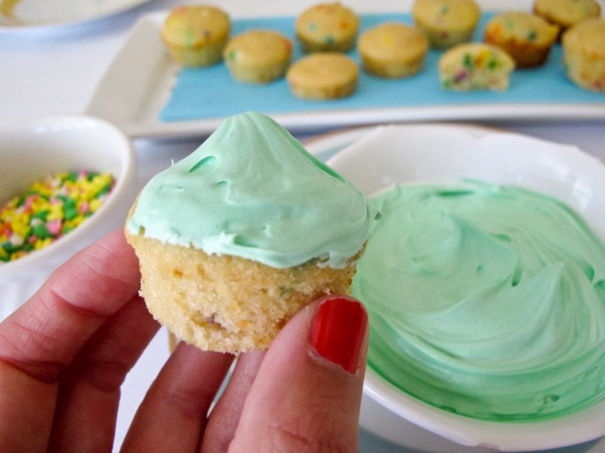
Quick one: depth of the mini cupcake with sprinkles at (522, 36) in centimetres? Round it. Format: JSON

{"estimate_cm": 46}

From the camera, how far is the spot at pixel (203, 37) in centimetres? Round it. Format: JSON

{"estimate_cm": 49}

What's the camera's distance to the spot at pixel (323, 98) in centimetres? Round it. Format: JSON

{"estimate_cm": 45}

The spot at pixel (334, 334) or the spot at pixel (553, 88), farther from camera? Format: JSON

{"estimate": "spot at pixel (553, 88)"}

Compute the norm of the vector from the mini cupcake with sprinkles at (522, 36) to the spot at pixel (203, 37). Give it in centimetres. Round it. Format: JSON

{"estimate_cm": 20}

